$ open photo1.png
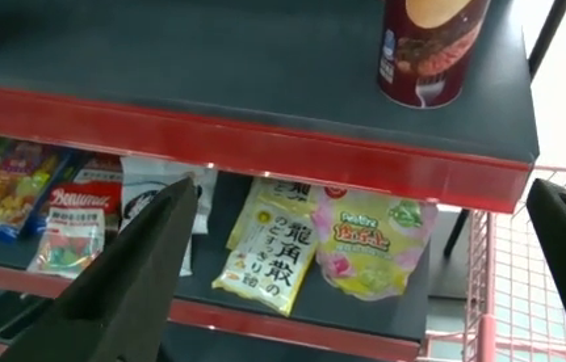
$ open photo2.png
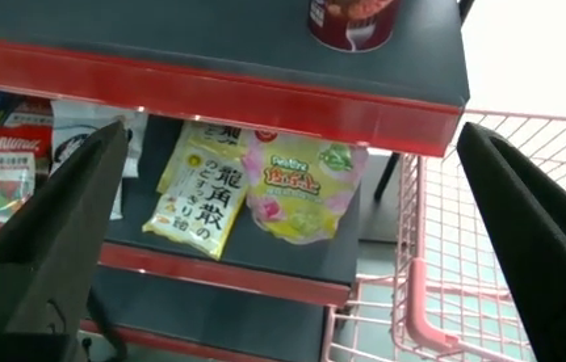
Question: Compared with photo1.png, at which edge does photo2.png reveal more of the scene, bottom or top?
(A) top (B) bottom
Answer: B

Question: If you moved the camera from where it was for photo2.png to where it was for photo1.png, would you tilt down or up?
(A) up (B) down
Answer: A

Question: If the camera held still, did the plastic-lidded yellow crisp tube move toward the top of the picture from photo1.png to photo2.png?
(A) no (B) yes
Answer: B

